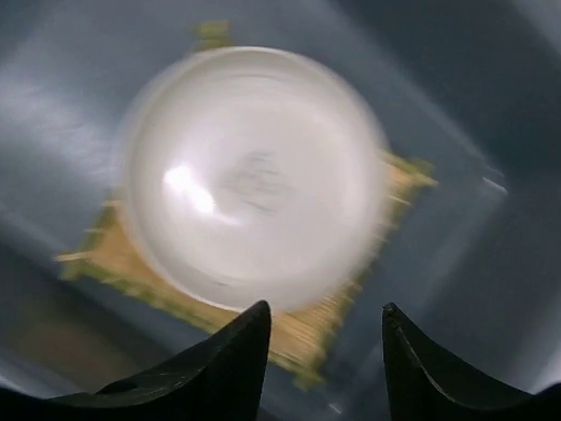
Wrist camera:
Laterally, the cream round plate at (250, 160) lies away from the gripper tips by 6.8 cm left.
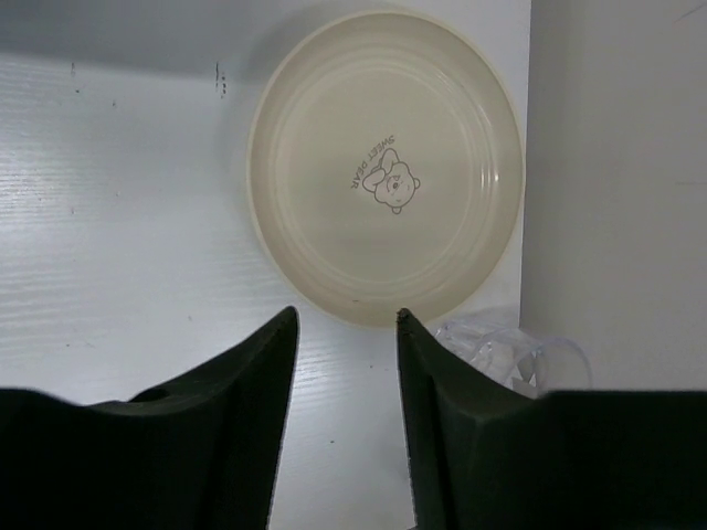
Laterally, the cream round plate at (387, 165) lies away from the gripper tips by 2.1 cm right.
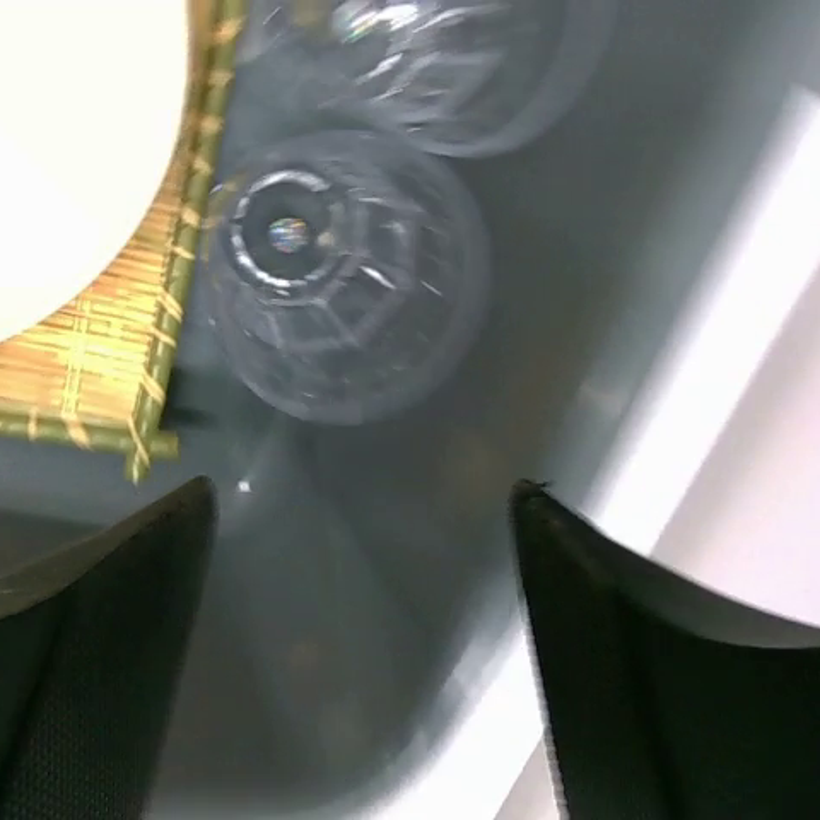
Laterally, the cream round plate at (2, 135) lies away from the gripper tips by 11.1 cm left.
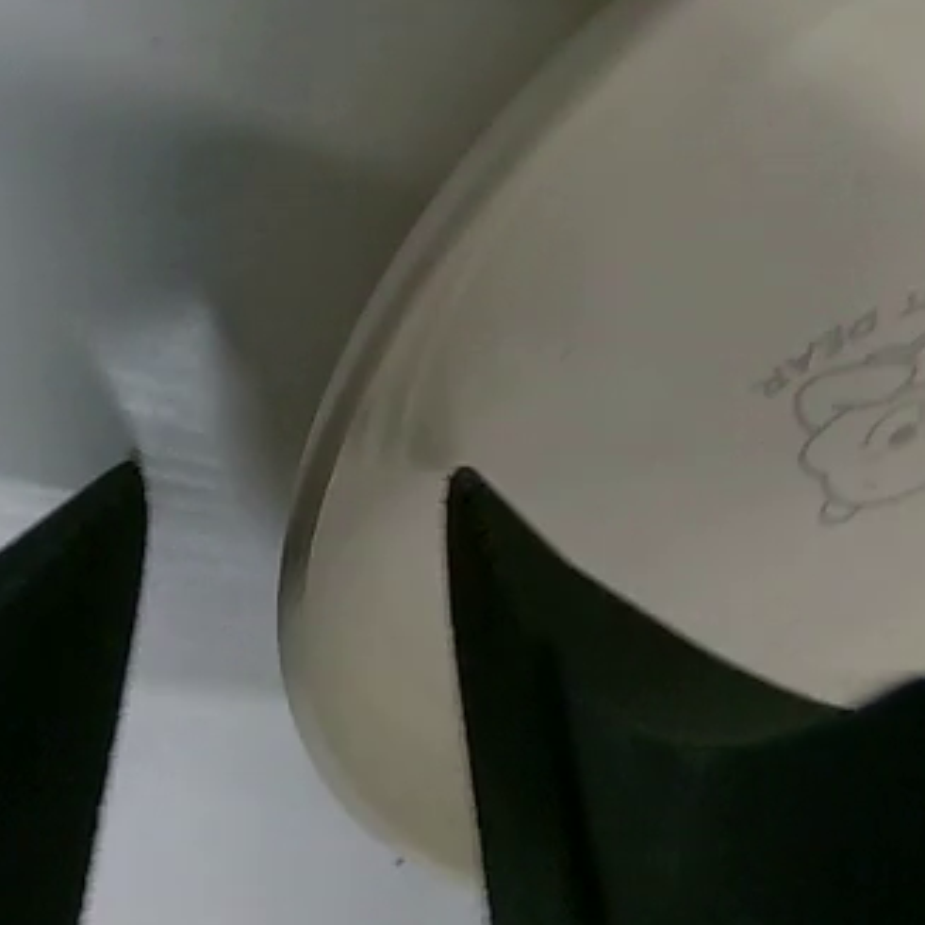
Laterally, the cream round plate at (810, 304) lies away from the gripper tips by 6.9 cm right.
